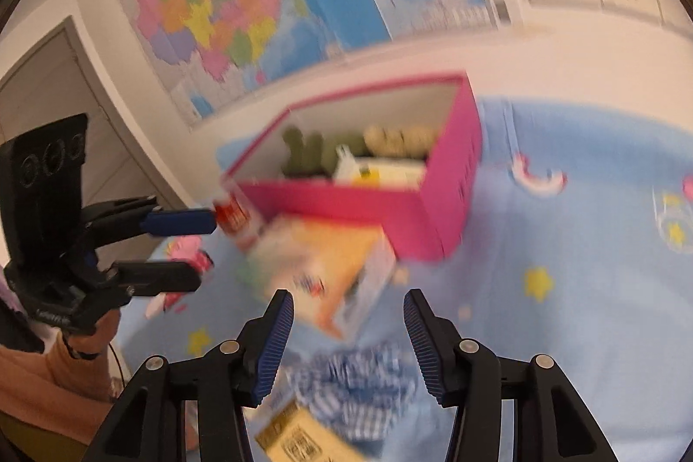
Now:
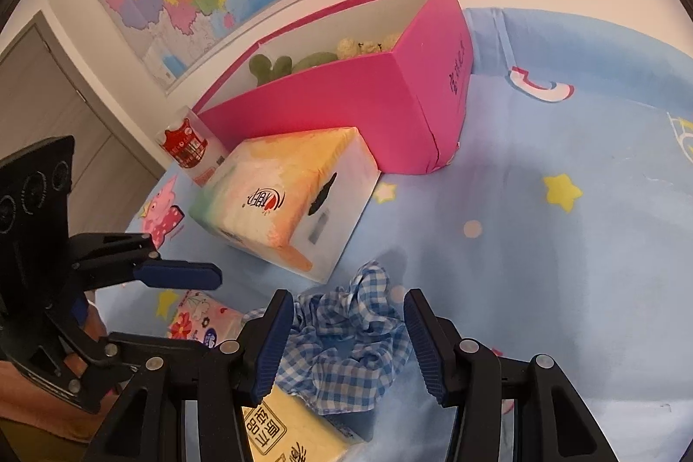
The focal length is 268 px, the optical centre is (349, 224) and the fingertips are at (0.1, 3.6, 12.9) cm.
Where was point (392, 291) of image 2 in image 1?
[404, 359]
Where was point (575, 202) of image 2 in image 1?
[547, 293]
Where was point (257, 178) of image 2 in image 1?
[300, 261]
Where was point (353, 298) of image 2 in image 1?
[374, 361]
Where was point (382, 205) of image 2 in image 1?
[397, 288]
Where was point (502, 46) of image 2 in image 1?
[508, 136]
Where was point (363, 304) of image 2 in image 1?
[383, 368]
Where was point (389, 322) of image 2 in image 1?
[399, 381]
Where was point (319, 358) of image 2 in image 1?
[348, 402]
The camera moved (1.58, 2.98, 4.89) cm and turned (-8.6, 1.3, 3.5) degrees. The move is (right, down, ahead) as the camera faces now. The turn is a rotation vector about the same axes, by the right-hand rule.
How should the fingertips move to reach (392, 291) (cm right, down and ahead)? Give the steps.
Match in image 1: (404, 359)
Lens distortion: too large to triangulate
Depth by eye ~ 13.7 cm
Right of the camera ~ 2.3 cm
Down from the camera ~ 3.6 cm
Offset = (right, down, depth) - fingertips = (2.3, 3.6, 13.7) - (0.1, 3.6, 12.9) = (2.2, 0.0, 0.8) cm
Between the fingers? maybe
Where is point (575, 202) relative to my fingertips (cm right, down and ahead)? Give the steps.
Match in image 1: (547, 293)
Lens distortion: too large to triangulate
Depth by eye ~ 11.6 cm
Right of the camera ~ 13.4 cm
Down from the camera ~ -1.3 cm
Offset = (right, down, depth) - fingertips = (13.4, -1.3, 11.6) - (0.1, 3.6, 12.9) = (13.3, -4.9, -1.3) cm
Between the fingers? no
